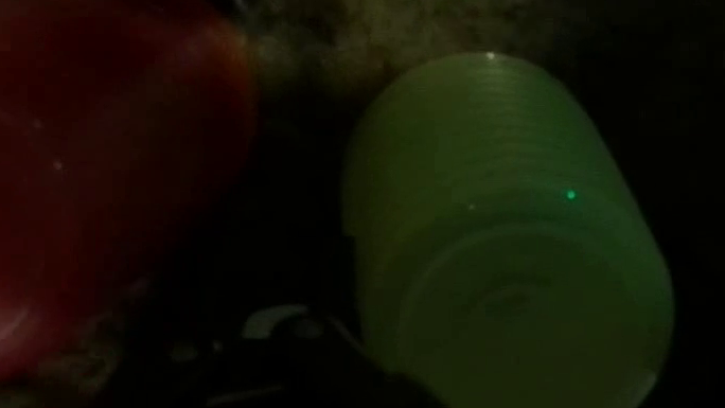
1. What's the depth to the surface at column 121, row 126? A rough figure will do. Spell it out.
Fourteen centimetres
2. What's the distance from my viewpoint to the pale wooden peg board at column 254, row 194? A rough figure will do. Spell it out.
Not in this picture
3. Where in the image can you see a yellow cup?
column 508, row 236
